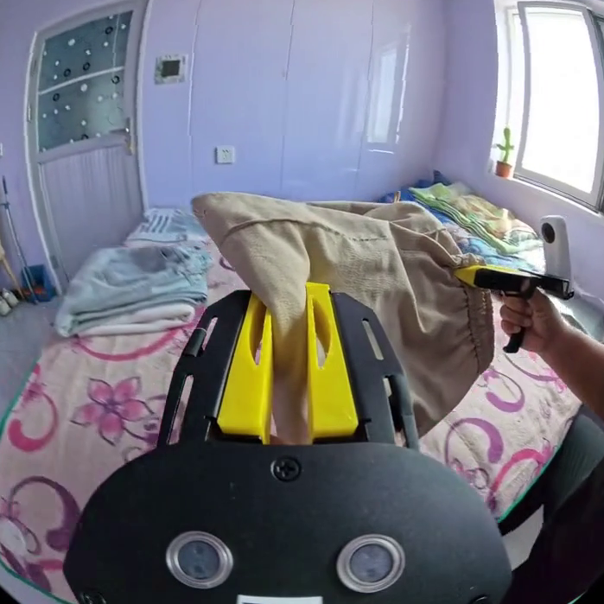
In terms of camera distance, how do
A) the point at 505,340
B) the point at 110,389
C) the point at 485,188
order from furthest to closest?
the point at 485,188 > the point at 505,340 > the point at 110,389

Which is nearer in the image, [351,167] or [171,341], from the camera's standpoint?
[171,341]

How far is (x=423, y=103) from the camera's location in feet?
4.70

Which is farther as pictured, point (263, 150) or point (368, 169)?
point (368, 169)

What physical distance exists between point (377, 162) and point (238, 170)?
3.498ft

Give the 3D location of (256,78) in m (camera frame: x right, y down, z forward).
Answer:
(-0.279, -1.397, 1.099)

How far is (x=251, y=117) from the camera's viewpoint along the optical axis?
1250 mm

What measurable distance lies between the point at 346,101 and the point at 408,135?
0.61 m

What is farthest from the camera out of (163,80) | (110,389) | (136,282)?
(163,80)

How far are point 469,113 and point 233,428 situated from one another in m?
2.39

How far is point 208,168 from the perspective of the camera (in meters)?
1.38

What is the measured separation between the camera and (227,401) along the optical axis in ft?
0.23

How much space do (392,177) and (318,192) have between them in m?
0.67

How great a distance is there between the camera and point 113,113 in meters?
0.96

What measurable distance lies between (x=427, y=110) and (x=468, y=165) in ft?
1.92

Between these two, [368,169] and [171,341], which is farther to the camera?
[368,169]

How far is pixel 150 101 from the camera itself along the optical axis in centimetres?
99.3

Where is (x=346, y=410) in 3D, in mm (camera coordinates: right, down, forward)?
(13, 32, 68)

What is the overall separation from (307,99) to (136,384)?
1.78 metres

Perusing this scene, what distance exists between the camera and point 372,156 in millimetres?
1624

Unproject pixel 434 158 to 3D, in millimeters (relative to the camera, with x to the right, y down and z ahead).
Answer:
(1199, -1247, 1742)

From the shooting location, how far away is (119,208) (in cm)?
132.8

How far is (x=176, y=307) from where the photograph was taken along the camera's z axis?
1.822 ft
